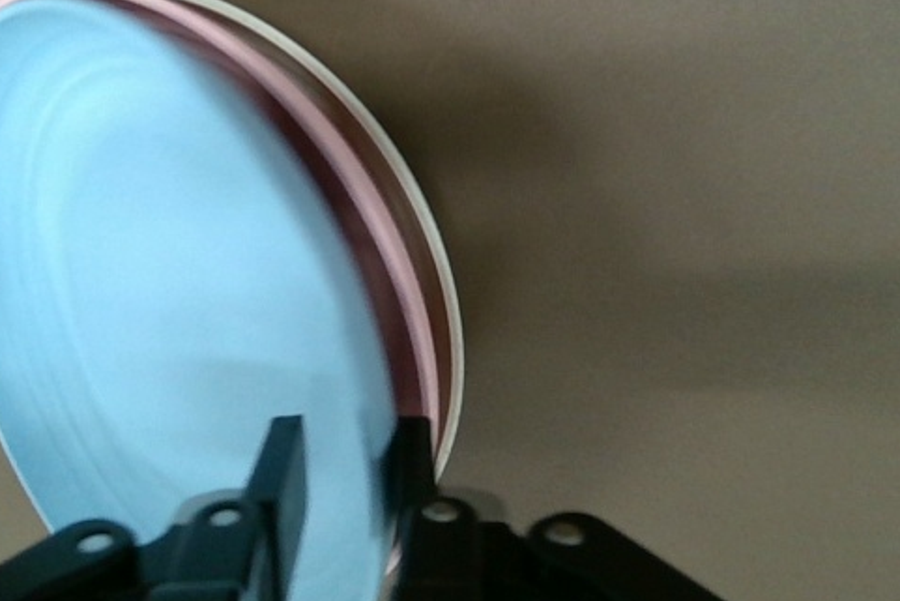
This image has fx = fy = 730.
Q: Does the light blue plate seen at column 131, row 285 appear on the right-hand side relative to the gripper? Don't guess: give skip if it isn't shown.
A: no
